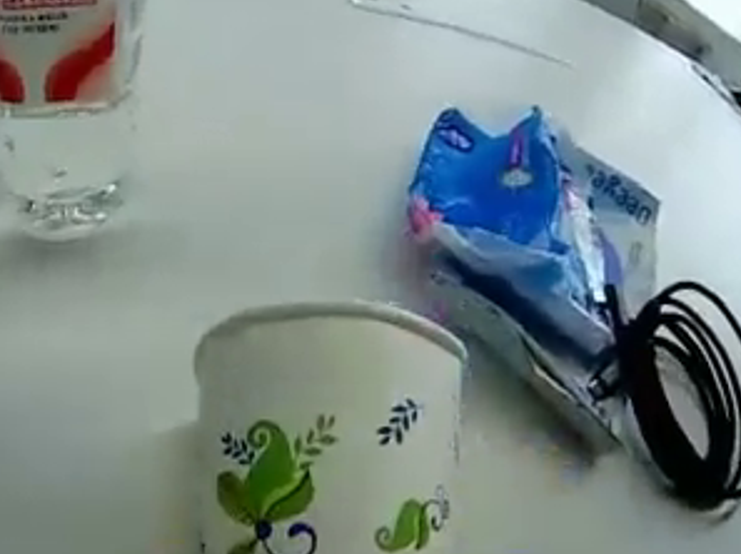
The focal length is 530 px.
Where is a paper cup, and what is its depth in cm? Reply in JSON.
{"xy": [328, 400], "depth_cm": 9.4}
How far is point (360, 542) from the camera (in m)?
0.088
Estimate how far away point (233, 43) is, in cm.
31.3
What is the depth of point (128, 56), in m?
0.137
